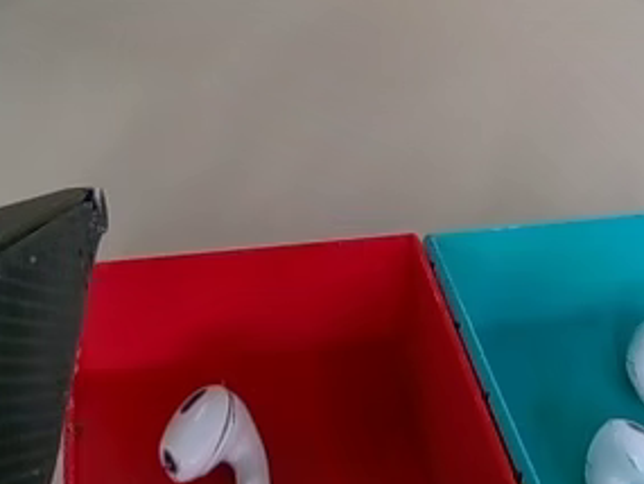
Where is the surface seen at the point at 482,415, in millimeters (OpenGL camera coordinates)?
(31, -33, -174)

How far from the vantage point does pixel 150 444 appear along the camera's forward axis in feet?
0.665

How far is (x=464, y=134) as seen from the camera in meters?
0.272

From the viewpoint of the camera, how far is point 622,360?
0.228 metres

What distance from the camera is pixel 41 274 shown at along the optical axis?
0.281ft

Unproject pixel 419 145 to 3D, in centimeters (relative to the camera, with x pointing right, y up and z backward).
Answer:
(2.9, 2.9, -26.5)

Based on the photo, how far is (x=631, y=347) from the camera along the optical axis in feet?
0.738

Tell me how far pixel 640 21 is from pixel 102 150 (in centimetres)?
21.5

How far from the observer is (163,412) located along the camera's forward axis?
20.9cm

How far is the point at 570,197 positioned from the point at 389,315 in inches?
2.84

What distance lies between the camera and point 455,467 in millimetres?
188

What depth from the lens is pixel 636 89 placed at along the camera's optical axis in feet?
0.990

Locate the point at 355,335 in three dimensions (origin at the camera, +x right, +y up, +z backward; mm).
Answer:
(8, -23, -221)

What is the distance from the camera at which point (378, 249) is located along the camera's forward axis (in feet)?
0.655
